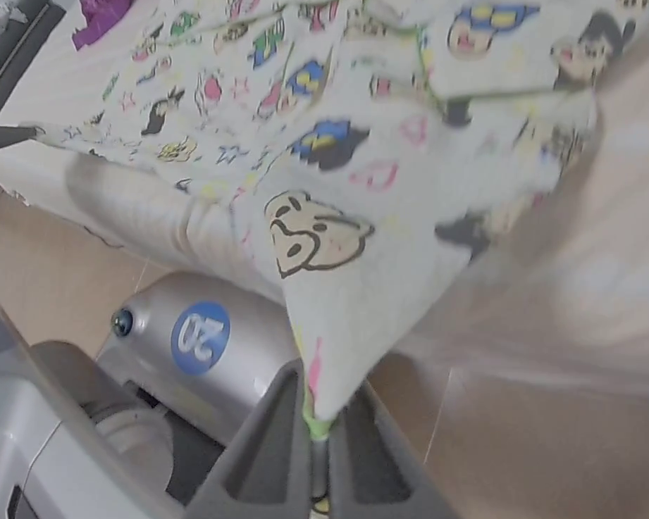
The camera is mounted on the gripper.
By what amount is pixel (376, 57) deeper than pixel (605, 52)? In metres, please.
0.058 m

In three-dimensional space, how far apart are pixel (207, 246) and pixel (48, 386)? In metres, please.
0.159 m

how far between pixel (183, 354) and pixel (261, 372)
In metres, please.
0.119 m

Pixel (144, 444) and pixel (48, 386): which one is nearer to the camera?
pixel (48, 386)

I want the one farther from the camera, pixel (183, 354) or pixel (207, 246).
pixel (183, 354)

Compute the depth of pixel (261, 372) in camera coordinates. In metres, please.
0.410 m

